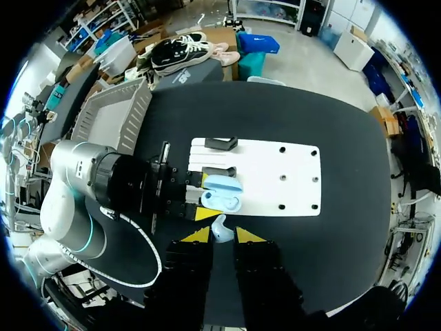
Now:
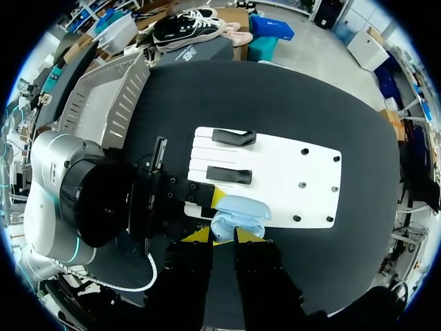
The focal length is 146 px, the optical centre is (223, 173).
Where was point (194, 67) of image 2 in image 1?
[189, 89]
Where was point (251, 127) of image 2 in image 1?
[235, 134]
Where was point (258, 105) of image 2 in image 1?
[241, 117]
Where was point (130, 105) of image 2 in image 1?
[137, 123]
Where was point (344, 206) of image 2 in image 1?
[328, 194]
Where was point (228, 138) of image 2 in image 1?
[217, 144]
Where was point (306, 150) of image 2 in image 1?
[283, 148]
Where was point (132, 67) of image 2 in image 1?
[138, 91]
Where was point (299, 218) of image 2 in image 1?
[283, 207]
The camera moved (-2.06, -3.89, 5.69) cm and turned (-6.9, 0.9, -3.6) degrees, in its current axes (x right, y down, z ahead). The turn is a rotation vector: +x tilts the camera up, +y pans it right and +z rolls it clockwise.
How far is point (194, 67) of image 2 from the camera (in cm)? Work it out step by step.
In image 1: (189, 89)
Lens distortion: too large to triangulate
Depth by eye ≈ 27.1 cm
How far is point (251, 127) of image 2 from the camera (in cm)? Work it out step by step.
In image 1: (235, 134)
Lens distortion: small
Corrected for the turn = (235, 134) rotated by (6.9, -0.9, 3.6) degrees = (236, 115)
Disparity in x = 236 - 251 = -15 px
Pixels from centre = 236 - 223 = 13 px
Depth = (focal length * move right - pixels from centre * move ahead) / disparity = (146 * (-2.06) - 13 * 5.69) / (-15) = (-300.76 - 73.97) / (-15) = -374.73 / (-15) = 25.0 cm
